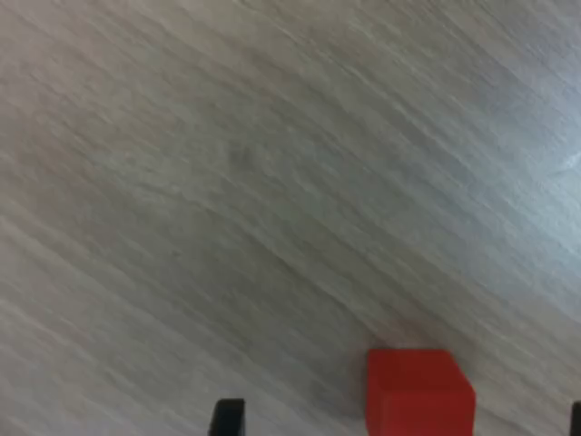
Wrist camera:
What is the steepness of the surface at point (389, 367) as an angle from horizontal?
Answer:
Approx. 90°
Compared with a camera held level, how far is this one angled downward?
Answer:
Approx. 77°
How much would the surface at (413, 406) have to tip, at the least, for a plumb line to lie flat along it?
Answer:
Approx. 86°
